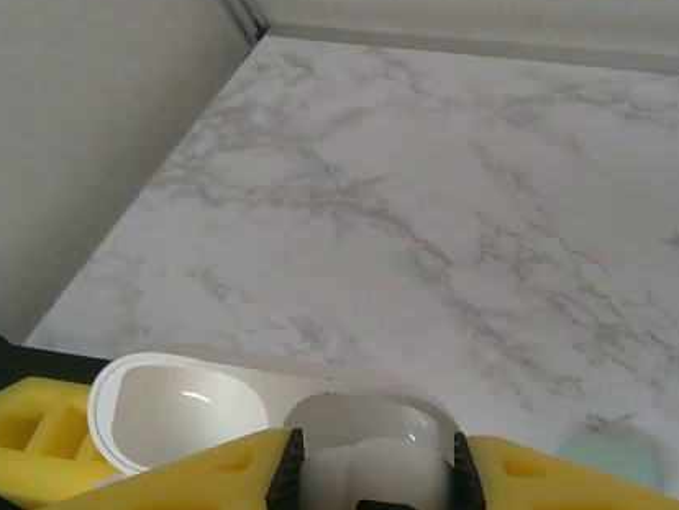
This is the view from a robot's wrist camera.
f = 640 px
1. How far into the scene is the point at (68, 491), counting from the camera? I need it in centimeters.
12.4
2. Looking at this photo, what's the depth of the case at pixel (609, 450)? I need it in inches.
15.3
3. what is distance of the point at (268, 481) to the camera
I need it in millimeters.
76
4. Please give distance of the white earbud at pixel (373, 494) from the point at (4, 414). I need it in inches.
3.4
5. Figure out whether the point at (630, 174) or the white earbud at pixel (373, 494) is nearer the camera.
white earbud at pixel (373, 494)
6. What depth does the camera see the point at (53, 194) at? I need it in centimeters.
73.5
